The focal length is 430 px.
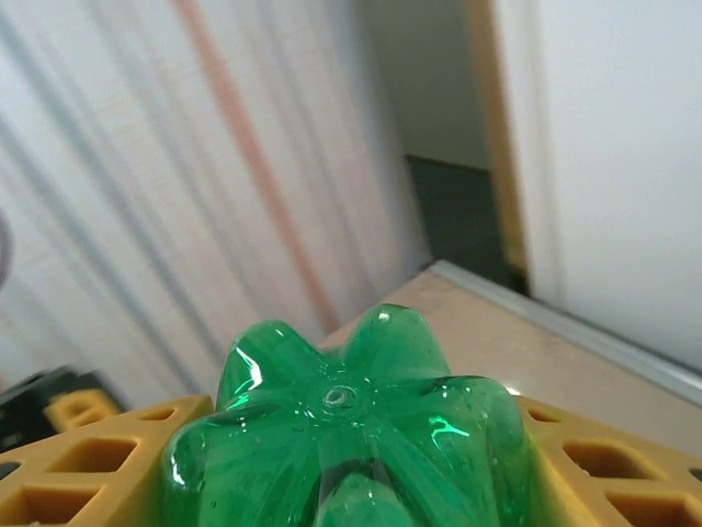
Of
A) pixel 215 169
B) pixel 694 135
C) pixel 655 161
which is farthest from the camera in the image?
pixel 215 169

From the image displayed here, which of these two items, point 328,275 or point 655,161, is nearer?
point 655,161

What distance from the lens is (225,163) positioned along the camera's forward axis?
2.382 feet

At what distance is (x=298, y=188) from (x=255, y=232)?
115 mm

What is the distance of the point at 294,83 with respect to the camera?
74.1 cm

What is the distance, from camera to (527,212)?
2.425 feet

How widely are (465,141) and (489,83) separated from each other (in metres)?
2.494

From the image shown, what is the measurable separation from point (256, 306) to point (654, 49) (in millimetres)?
704

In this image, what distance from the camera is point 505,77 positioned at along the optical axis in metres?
0.635

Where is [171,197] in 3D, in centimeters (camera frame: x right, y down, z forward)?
(-28.7, -10.3, 70.0)

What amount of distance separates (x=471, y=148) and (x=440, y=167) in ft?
1.428

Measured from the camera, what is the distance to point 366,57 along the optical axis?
2.498 feet

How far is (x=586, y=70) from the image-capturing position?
1.740 feet

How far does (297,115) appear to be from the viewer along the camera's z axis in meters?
0.761

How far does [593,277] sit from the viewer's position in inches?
27.31

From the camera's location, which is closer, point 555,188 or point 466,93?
point 555,188

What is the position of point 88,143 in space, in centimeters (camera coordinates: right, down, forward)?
(-37.7, -17.0, 62.1)
